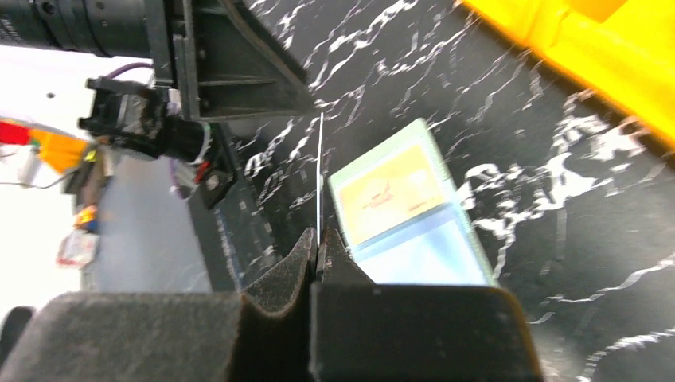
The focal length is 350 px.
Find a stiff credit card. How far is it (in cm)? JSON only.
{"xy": [411, 239], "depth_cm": 27.0}
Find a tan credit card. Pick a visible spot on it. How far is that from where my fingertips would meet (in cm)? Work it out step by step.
Where the fingertips would meet: pixel (319, 235), depth ≈ 14.9 cm
Tan credit card: pixel (395, 191), depth ≈ 28.4 cm
Ahead = object depth - fingertip depth = 28.4 - 14.9 = 13.5 cm
Right of the fingertips ≈ 5.5 cm
Down from the fingertips ≈ -2.0 cm
Total distance = sqrt(ahead^2 + right^2 + down^2) = sqrt(13.5^2 + 5.5^2 + (-2.0)^2) = 14.7 cm
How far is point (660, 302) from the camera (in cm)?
17.5
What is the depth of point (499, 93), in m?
0.247
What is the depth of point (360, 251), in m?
0.296
